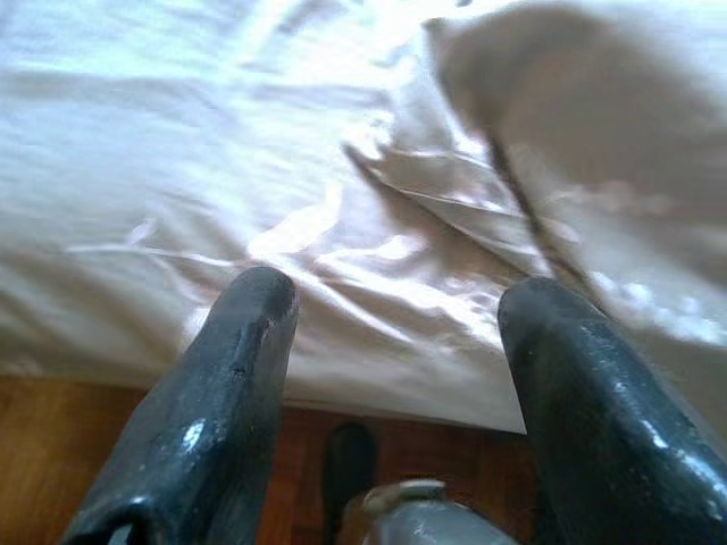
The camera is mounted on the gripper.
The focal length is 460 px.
The estimated depth of point <608, 244> from the camera is 0.22 m.
From where the picture was taken, point <561, 281> is about 0.24 m away.
Comparing point <678, 53> with point <114, 304>, the nearer to the camera is point <678, 53>.
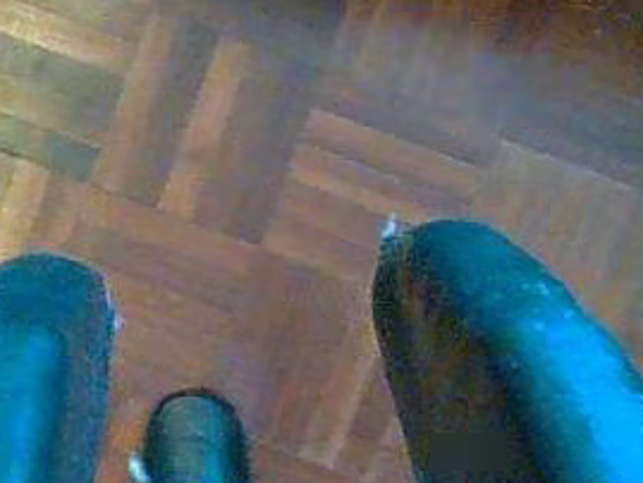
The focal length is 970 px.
The estimated depth of point <266, 101> from the camera is 0.67 m.
From where the picture was taken, point <285, 295> is about 0.67 m away.
Comparing point <168, 443> with point <94, 369>, the nearer to the camera is point <94, 369>.
